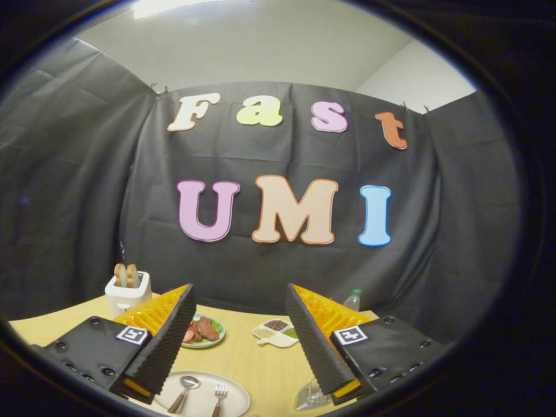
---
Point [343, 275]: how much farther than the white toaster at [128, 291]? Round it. It's 44 centimeters farther away.
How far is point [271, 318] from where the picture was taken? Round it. Around 67 centimeters.
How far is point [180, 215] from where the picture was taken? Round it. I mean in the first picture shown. Maybe 82 centimeters.
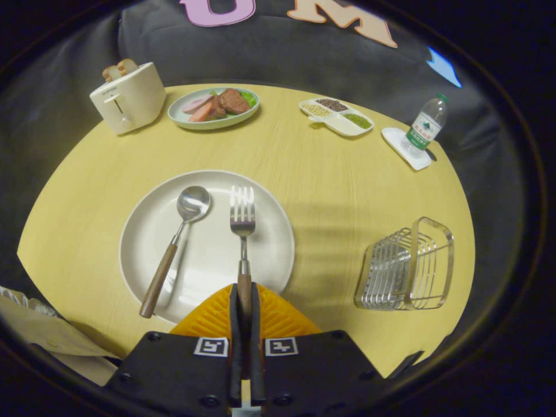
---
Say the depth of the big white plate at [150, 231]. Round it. The big white plate at [150, 231] sits about 21 centimeters away.
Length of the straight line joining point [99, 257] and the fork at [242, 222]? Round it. 25 centimeters or so.
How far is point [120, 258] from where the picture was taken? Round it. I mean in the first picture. Looks like 75 centimeters.
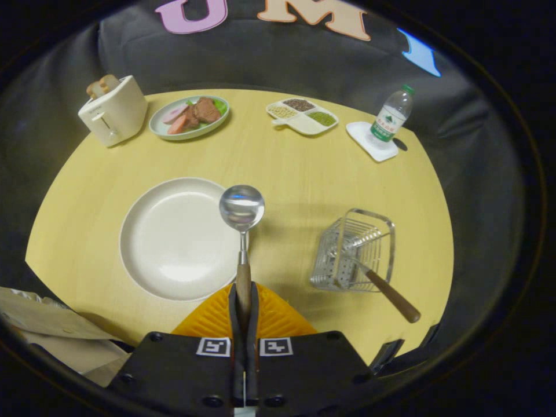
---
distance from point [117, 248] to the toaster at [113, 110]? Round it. Roughly 37 centimeters in a straight line.
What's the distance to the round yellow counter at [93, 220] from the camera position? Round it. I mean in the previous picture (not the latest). Approximately 21 centimeters.
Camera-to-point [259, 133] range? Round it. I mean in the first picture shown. About 88 centimeters.
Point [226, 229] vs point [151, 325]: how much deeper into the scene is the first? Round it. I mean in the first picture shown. I'd say 76 centimeters.
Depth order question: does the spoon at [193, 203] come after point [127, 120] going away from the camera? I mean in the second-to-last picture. No
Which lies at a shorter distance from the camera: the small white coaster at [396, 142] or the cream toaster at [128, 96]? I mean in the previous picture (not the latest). The cream toaster.
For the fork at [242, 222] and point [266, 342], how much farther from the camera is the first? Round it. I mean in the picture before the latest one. Roughly 10 centimeters farther from the camera.
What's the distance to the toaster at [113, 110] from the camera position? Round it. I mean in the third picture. About 25 centimeters from the camera.
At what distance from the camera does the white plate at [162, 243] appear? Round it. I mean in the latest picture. Roughly 26 centimeters from the viewpoint.
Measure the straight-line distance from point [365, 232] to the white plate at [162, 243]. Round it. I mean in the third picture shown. It's about 32 centimeters.
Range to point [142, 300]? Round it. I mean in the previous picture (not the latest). Approximately 15 centimeters.
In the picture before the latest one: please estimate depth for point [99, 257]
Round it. The camera is 18 centimeters from point [99, 257].
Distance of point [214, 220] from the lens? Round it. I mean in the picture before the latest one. That's 24 centimeters.
